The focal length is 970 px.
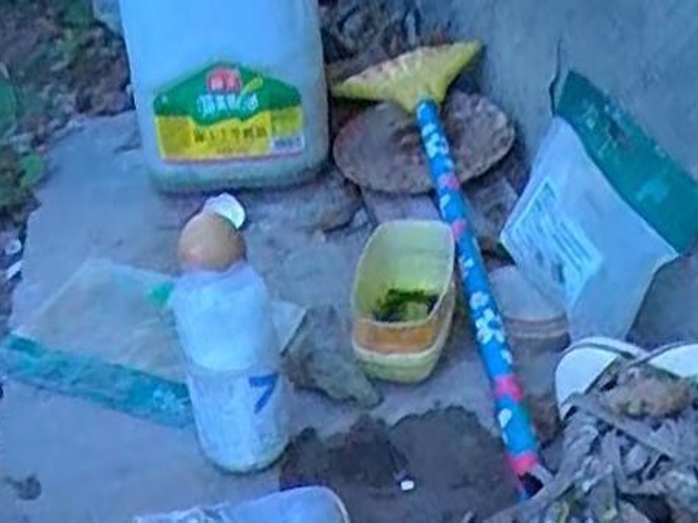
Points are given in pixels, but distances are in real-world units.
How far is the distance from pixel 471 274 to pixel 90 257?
1.260 feet

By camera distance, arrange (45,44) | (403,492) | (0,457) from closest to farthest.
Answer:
(403,492) → (0,457) → (45,44)

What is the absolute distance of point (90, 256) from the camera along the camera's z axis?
0.94 meters

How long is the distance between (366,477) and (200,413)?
127 millimetres

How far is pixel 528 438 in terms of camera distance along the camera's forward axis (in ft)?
2.19

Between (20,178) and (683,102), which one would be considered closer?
(683,102)

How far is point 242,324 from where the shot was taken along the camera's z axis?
624 mm

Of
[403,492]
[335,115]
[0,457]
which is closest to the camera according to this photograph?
[403,492]

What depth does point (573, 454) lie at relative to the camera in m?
0.54

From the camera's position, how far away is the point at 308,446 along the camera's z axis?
0.72m

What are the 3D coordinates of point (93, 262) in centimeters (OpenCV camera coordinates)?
(-25.0, 0.1, 93.9)

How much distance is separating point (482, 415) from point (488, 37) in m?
0.52

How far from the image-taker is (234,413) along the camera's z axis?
25.97 inches

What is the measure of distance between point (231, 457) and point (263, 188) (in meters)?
0.38

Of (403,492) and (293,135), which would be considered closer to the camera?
(403,492)

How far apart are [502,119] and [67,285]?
468mm

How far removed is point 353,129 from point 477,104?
142mm

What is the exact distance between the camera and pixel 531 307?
2.665ft

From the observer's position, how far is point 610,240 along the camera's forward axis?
0.72 m

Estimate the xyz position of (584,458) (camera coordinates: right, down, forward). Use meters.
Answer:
(0.128, 0.107, 0.529)

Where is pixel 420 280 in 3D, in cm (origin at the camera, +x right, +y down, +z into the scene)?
(6.3, 1.7, 86.3)

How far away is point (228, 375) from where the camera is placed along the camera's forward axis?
64.8cm
